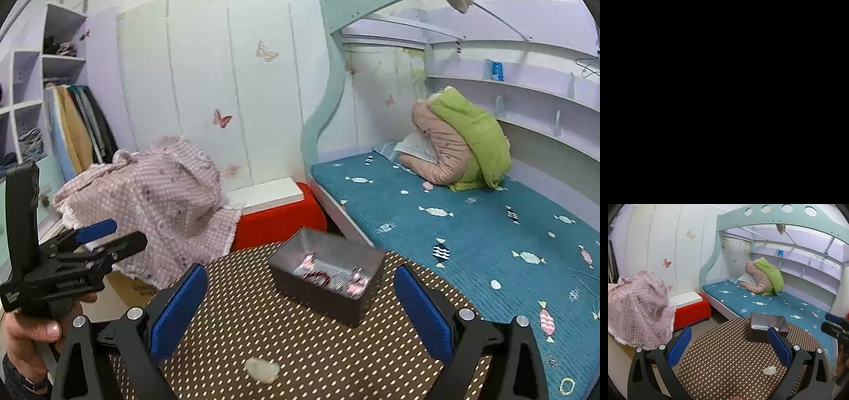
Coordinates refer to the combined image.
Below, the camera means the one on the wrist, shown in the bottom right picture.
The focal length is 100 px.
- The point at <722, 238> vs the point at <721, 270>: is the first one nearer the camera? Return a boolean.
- true
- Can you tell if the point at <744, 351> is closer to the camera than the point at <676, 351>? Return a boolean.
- false
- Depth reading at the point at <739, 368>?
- Seen from the camera, the point at <739, 368> lies at a depth of 22.2 cm.
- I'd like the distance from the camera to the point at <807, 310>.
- In this image, the depth of the point at <807, 310> is roughly 100.8 cm.
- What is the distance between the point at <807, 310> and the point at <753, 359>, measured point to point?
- The segment joining the point at <807, 310> and the point at <753, 359> has a length of 131.4 cm.
